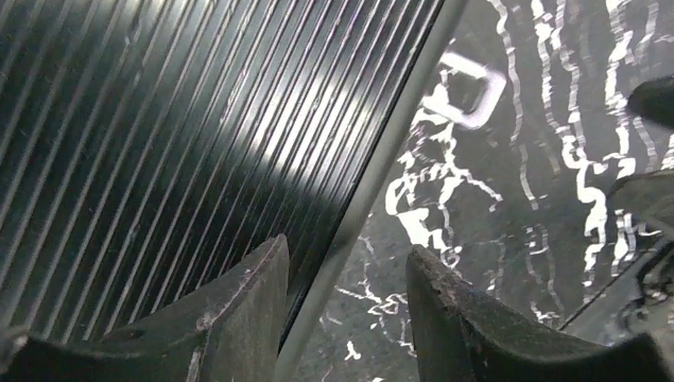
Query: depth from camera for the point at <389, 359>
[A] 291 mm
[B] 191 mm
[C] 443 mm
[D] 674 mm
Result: A
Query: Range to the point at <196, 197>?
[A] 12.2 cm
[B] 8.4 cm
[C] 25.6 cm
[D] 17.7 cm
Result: D
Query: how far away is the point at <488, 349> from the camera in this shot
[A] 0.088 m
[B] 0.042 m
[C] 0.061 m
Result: C
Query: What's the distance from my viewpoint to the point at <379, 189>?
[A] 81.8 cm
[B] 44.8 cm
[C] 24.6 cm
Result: C
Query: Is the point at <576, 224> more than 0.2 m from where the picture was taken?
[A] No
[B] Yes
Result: B
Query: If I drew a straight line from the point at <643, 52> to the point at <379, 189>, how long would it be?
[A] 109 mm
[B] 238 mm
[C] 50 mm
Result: B
